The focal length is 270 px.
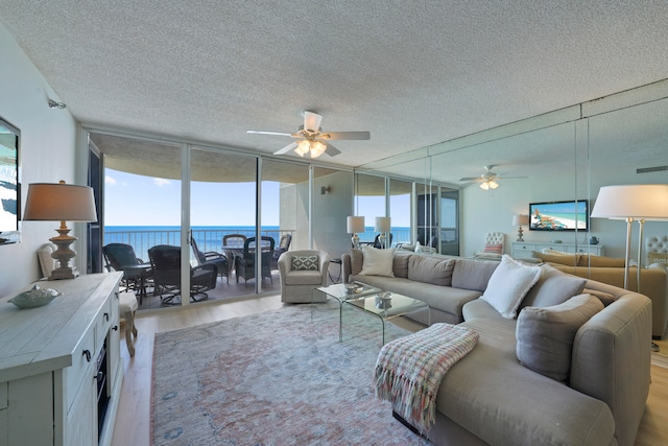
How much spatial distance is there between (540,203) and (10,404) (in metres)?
4.32

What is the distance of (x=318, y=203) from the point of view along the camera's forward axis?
5.51 metres

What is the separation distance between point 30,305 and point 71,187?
826 mm

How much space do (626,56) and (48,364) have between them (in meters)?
3.59

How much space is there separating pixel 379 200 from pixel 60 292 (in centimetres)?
488

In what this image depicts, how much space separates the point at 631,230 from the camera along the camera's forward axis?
2.66m

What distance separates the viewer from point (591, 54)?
1927 mm

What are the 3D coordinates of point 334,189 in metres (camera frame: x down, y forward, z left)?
(-0.73, 5.79, -0.01)

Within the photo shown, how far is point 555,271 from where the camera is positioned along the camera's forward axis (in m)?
2.29

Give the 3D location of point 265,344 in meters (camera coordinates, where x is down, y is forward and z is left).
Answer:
(1.19, 2.63, 0.67)

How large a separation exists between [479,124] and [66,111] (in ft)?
15.3

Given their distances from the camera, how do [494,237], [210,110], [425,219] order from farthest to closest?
[425,219]
[494,237]
[210,110]

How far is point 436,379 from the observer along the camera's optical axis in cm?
136

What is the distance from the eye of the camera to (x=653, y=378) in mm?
2125

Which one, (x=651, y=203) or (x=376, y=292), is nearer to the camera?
(x=651, y=203)

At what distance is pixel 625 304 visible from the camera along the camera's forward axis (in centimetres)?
149

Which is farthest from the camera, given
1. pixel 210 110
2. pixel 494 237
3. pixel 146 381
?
pixel 494 237

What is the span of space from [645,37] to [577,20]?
22.8 inches

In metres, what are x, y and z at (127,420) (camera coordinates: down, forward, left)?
(1.23, 1.66, 1.28)

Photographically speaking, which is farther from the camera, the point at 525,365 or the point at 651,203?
the point at 651,203

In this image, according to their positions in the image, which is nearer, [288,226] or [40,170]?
[40,170]

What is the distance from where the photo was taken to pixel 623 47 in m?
1.84

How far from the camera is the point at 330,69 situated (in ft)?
6.97
